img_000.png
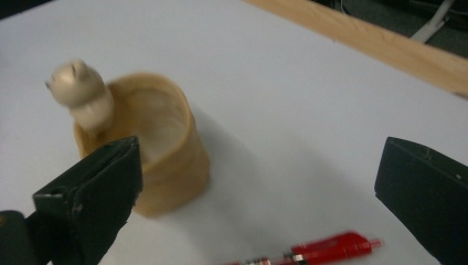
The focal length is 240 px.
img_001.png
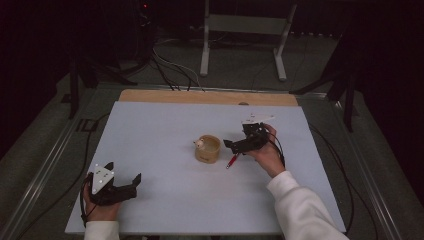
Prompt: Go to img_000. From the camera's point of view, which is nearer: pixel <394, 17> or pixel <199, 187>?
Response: pixel <199, 187>

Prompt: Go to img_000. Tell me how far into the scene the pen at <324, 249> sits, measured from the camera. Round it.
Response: 6 inches

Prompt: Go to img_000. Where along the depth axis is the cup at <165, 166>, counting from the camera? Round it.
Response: 5 inches

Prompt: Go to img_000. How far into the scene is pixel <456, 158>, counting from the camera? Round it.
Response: 8 inches

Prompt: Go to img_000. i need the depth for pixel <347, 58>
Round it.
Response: 11 inches

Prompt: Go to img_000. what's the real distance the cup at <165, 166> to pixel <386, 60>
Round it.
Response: 12 inches

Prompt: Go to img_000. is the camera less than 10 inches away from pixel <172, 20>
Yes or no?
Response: no

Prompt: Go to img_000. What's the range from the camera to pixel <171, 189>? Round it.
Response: 6 inches

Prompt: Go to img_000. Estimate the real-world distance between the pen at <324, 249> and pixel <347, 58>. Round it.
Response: 8 inches

